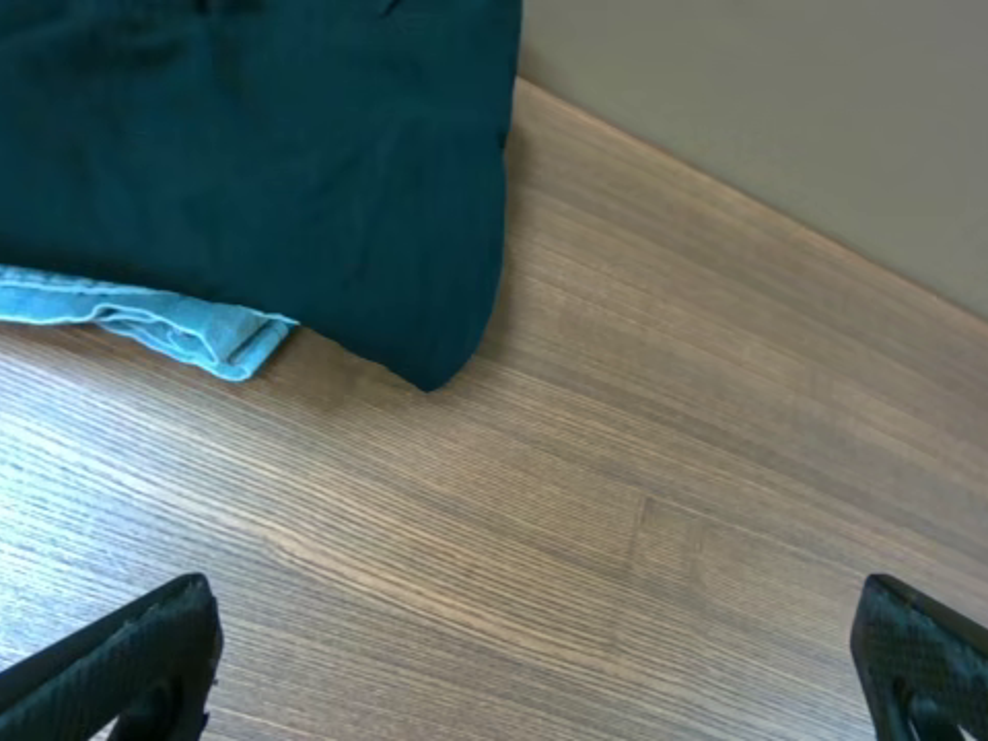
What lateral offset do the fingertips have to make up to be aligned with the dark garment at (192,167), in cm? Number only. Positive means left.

14.5

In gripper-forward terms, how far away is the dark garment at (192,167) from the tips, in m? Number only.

0.212

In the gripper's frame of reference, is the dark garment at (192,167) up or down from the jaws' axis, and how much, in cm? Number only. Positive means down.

-2.7

